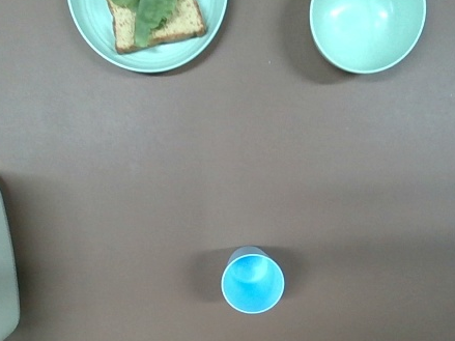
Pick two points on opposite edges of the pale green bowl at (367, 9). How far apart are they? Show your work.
Physical size: about 13.2 cm
Edge pixels: (310, 20), (424, 20)
Size in the image = 424 - 310 = 114 px
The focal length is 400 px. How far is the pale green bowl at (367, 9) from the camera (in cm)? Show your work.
Depth = focal length * physical size / size in the image = 400 * 13.2 / 114 = 46.3 cm
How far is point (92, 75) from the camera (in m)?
0.532
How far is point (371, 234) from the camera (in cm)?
56.8
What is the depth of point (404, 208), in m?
0.561
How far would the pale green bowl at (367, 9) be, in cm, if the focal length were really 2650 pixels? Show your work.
Depth = focal length * physical size / size in the image = 2650 * 13.2 / 114 = 306.8 cm
